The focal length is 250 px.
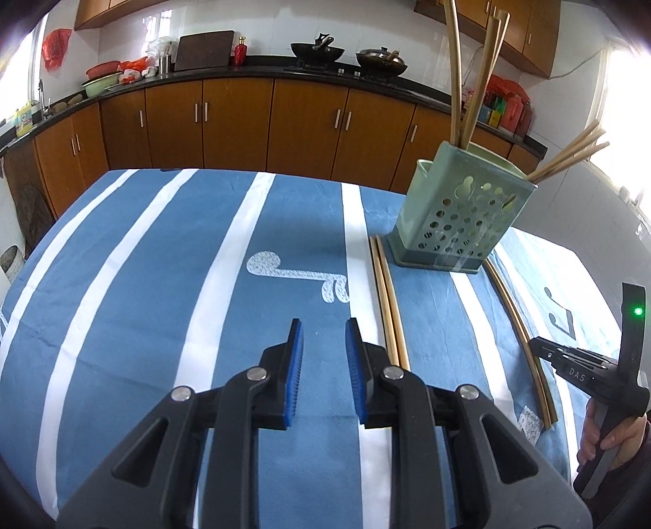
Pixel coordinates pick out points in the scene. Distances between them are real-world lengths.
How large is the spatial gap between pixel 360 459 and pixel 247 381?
0.387ft

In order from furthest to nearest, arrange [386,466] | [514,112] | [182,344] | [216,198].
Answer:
[514,112] > [216,198] > [182,344] > [386,466]

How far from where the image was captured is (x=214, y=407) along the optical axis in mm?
67

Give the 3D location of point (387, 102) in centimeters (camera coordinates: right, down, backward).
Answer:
(33.1, -86.3, -109.2)

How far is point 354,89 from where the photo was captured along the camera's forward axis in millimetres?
1040

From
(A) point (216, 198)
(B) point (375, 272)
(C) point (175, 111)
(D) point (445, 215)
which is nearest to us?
(D) point (445, 215)

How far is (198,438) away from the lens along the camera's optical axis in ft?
0.186

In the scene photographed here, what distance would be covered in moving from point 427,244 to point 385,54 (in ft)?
4.742

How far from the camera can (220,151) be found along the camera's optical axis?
1222 millimetres

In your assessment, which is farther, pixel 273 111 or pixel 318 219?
pixel 273 111

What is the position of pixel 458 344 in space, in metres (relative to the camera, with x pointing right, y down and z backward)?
(0.128, 0.076, -0.207)

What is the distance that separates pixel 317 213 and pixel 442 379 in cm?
23.7

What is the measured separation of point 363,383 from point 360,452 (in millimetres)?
103

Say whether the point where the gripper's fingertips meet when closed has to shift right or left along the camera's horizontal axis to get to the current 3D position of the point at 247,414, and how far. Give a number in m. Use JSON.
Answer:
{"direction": "left", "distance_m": 0.021}

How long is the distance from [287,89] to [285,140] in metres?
0.292

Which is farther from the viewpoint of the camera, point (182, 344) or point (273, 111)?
point (273, 111)

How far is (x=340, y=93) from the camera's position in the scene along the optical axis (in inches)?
41.54

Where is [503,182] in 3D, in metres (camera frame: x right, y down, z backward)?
(0.173, -0.081, -0.188)

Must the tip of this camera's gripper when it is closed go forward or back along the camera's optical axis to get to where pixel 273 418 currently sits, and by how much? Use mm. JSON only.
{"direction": "back", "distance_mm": 67}

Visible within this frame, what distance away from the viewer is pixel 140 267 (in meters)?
0.202

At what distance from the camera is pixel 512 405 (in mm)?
161

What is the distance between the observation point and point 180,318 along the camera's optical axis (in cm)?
17.8

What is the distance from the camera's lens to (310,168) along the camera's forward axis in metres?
1.364

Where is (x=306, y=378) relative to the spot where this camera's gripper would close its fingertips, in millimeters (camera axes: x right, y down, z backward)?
(-13, 46, -37)

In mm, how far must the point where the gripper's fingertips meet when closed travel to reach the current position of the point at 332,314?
81

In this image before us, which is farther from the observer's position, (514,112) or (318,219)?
(514,112)

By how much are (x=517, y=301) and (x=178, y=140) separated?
5.230ft
